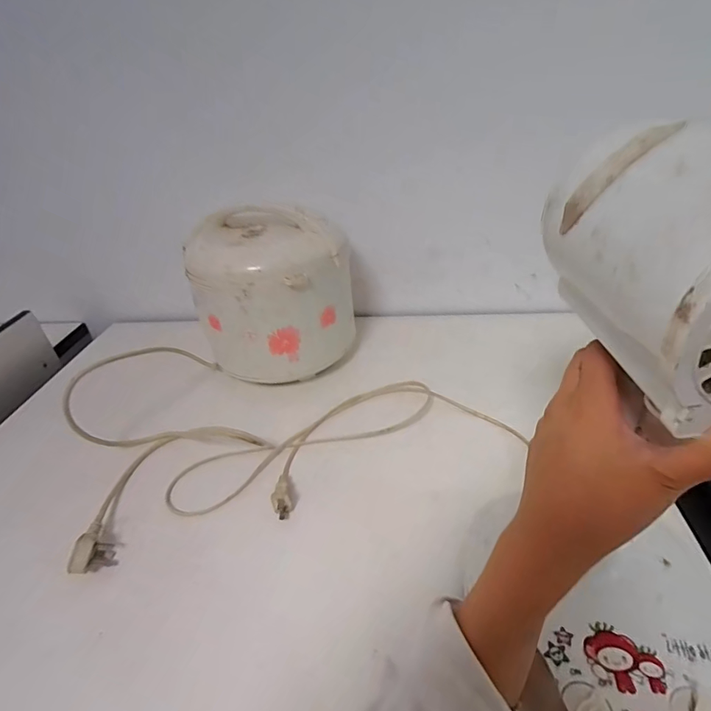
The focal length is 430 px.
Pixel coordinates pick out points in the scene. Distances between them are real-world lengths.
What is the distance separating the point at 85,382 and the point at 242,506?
226 millimetres

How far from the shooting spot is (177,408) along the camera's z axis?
24.32 inches

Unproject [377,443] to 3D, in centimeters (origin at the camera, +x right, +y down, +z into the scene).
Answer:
(2.7, 10.7, 52.4)

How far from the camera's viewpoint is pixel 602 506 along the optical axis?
21.0 cm

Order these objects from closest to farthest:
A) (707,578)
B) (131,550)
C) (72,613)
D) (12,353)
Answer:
(707,578), (72,613), (131,550), (12,353)

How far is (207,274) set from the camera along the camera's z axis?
53.0 centimetres

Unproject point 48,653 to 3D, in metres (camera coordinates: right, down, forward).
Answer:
(-0.262, 0.255, 0.366)

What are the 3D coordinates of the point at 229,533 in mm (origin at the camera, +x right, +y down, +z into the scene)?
(-132, 186, 448)

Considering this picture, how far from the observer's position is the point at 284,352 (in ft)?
1.912

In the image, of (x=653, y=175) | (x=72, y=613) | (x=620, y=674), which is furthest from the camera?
(x=72, y=613)

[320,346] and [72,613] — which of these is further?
[320,346]

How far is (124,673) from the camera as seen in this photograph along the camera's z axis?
0.358m

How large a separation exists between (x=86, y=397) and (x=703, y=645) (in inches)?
23.79

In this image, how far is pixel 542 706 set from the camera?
241 mm

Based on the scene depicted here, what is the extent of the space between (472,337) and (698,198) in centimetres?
56.2

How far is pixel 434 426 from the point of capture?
53.4cm

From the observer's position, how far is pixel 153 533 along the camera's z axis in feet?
1.499

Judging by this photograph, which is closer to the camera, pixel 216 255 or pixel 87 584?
pixel 87 584

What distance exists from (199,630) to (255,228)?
0.464 m

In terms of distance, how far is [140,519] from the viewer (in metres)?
0.469

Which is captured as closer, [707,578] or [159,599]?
[707,578]

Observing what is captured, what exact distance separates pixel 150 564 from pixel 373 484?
24.1cm

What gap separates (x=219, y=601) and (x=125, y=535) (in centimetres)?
13.8
